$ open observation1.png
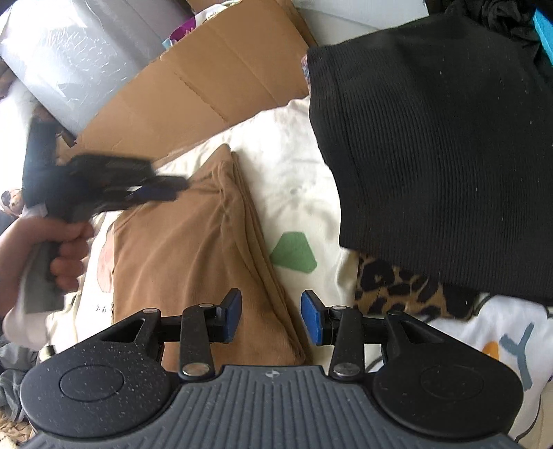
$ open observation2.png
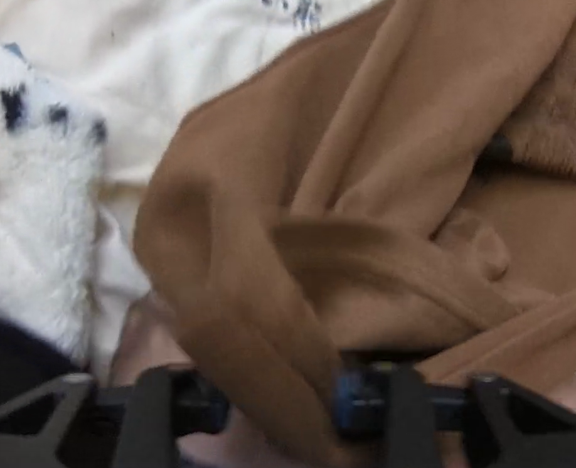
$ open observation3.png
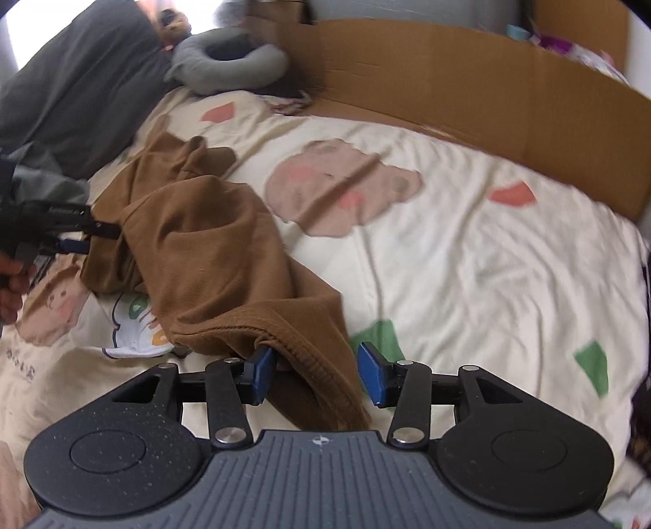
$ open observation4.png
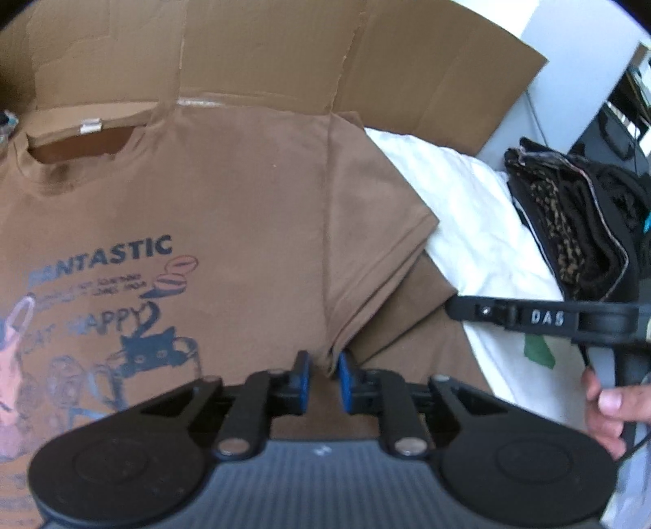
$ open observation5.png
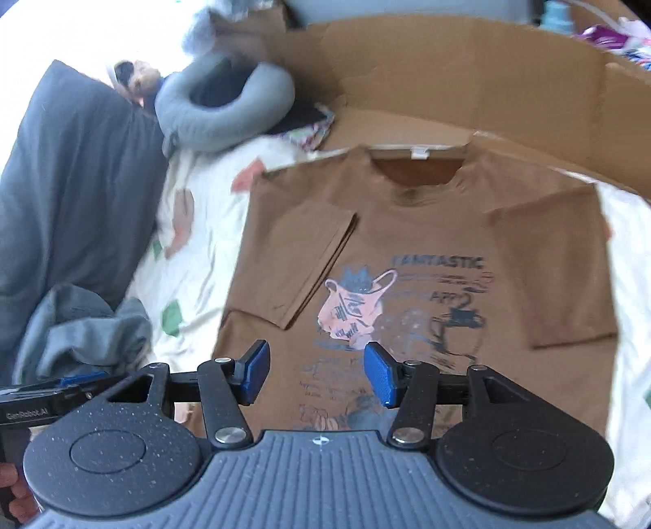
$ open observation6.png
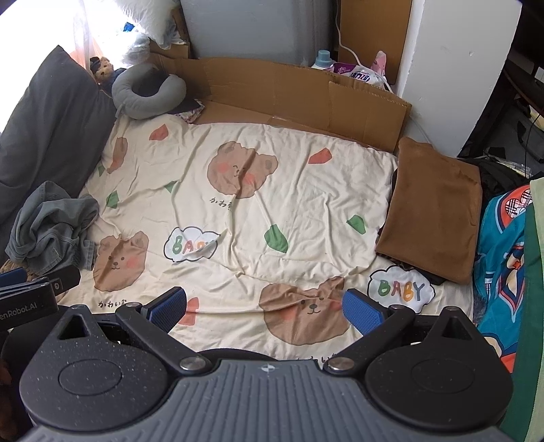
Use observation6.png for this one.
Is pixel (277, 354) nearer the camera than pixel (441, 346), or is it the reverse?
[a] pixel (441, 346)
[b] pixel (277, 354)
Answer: [a]
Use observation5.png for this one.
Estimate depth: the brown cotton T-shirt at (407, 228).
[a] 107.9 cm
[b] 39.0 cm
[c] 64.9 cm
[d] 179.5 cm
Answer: [b]
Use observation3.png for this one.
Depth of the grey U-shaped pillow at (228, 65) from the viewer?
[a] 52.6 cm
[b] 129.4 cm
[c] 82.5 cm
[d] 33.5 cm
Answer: [a]
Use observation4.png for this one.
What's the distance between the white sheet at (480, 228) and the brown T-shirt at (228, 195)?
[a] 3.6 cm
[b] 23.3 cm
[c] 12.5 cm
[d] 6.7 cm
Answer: [b]
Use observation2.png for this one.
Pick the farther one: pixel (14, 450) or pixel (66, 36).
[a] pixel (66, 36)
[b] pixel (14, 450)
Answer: [a]
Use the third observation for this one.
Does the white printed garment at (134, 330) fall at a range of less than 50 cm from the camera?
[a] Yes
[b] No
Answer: [a]
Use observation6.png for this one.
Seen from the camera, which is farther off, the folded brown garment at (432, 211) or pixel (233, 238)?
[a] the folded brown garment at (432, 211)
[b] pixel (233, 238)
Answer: [b]
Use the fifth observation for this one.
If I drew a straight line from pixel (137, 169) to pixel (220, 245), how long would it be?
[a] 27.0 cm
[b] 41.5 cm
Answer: [a]
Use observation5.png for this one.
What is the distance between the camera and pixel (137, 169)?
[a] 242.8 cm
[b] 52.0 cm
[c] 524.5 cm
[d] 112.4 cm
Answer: [b]
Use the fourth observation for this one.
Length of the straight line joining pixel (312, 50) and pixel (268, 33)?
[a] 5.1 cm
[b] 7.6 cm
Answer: [a]
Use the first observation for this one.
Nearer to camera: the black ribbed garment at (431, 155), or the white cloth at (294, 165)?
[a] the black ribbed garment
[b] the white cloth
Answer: [a]
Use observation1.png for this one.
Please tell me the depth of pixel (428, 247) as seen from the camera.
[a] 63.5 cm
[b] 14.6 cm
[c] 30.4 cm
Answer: [b]
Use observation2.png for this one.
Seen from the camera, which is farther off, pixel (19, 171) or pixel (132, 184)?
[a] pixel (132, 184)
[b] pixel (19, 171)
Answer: [a]
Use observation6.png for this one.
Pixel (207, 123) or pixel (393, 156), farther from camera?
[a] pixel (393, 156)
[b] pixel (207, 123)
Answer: [b]
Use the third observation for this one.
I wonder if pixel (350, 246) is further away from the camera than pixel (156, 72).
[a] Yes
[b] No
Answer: [b]
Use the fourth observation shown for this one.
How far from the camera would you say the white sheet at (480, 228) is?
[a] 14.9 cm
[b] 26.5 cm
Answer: [b]
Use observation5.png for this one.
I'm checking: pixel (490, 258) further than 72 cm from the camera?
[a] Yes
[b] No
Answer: [b]
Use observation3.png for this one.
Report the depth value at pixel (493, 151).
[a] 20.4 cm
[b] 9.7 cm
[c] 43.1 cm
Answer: [c]
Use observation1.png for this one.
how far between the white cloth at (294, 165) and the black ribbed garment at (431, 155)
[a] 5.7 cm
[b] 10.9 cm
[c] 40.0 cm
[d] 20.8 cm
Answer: [d]
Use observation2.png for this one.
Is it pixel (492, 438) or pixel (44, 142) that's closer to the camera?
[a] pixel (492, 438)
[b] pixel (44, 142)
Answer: [a]
